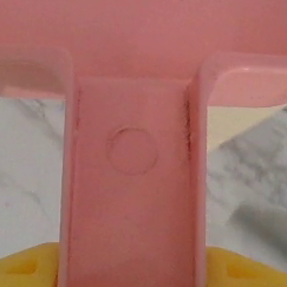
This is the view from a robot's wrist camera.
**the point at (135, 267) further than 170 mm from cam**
no

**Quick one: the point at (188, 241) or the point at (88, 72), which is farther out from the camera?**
point at (88, 72)

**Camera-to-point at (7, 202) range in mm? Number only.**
409

